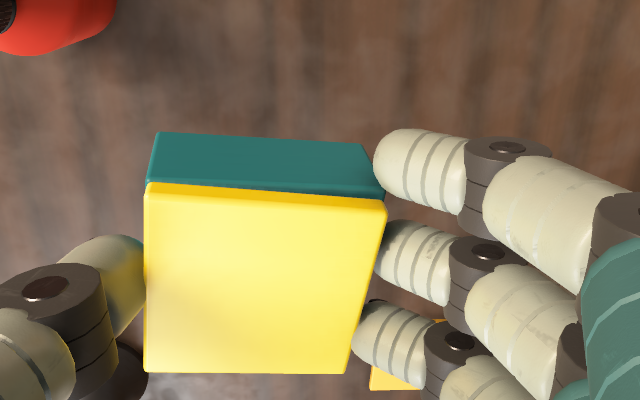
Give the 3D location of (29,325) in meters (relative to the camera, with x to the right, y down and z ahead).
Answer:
(-0.078, 0.034, 0.140)

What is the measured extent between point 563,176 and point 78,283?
0.462 feet

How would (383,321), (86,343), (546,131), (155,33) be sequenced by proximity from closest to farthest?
(86,343) → (383,321) → (155,33) → (546,131)

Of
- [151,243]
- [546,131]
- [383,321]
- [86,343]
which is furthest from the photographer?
[546,131]

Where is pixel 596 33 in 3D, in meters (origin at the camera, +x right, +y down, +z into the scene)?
(0.235, -0.142, 0.446)

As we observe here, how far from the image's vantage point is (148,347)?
19.8 cm

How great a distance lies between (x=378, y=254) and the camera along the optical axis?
7.69 inches

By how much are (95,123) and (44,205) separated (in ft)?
0.297

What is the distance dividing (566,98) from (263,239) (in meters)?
0.388

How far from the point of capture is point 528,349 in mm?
142

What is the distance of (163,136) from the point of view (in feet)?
0.661

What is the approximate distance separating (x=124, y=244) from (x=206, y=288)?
1.28 inches

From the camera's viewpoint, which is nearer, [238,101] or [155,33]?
[155,33]

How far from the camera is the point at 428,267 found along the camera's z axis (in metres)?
0.181

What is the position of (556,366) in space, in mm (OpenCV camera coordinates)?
(60, 43, 134)

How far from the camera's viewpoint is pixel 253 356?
0.682ft

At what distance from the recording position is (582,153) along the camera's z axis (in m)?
0.489

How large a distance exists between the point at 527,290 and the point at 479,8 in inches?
13.27

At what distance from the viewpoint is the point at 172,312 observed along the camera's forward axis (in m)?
0.191

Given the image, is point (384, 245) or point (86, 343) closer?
point (86, 343)

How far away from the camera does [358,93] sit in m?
0.446

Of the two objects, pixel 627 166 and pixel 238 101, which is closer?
pixel 238 101

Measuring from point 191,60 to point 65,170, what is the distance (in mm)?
145
